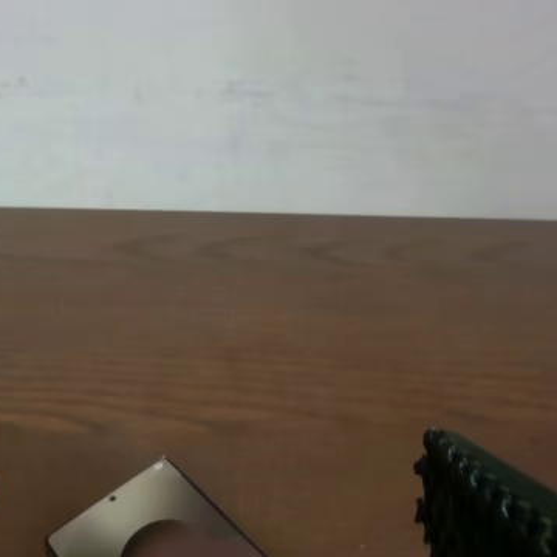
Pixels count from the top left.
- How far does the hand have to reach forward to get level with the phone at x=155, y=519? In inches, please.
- 4.1 inches
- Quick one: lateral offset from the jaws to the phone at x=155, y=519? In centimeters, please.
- Left 3.0 centimeters
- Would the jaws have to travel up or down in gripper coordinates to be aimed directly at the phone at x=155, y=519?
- Down
